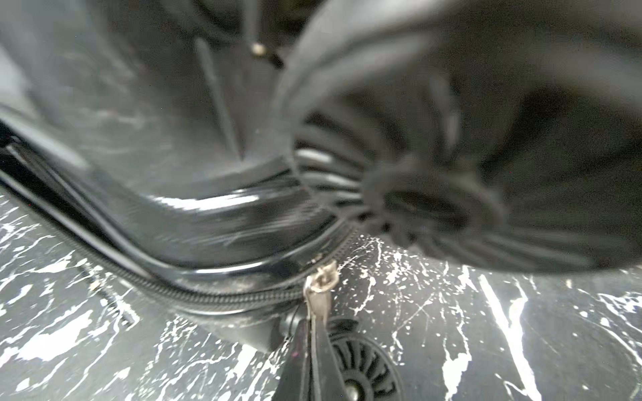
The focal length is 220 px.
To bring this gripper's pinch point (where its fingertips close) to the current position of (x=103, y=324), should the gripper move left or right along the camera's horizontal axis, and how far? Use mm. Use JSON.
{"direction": "left", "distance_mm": 160}

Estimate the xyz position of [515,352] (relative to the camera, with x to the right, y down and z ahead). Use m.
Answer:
(0.142, 0.097, 0.156)

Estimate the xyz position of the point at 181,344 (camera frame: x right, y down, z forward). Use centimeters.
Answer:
(-9.4, 9.5, 16.1)

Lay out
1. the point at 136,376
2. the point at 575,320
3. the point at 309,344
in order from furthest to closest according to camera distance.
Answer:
the point at 575,320, the point at 136,376, the point at 309,344

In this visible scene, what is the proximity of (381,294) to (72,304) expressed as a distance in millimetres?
250

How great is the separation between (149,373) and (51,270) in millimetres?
143

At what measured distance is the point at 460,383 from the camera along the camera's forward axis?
14.5 cm

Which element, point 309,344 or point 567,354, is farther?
point 567,354

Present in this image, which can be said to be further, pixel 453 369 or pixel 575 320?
pixel 575 320

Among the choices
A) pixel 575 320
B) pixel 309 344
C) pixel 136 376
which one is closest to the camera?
pixel 309 344

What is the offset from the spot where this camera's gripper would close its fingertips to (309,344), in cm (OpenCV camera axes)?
(-0.2, -0.6, -1.9)

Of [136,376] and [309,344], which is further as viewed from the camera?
[136,376]

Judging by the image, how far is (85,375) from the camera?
14.9 centimetres

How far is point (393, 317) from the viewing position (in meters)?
0.172

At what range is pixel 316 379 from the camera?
6.3 cm

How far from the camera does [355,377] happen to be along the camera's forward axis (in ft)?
0.495

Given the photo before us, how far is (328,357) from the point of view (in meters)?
0.070

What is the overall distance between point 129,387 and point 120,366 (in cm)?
1.7

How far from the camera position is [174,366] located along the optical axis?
0.153 metres

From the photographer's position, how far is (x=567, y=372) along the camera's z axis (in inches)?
5.85

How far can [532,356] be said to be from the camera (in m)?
0.155

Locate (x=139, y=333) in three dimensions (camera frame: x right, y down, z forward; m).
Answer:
(-0.128, 0.091, 0.166)

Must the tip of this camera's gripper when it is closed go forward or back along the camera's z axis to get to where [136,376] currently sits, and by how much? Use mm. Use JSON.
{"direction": "forward", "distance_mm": 54}

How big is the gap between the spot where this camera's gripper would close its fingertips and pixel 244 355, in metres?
0.091

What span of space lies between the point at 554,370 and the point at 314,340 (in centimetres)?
18.7

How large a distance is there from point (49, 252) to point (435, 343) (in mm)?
345

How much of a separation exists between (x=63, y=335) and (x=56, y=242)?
102mm
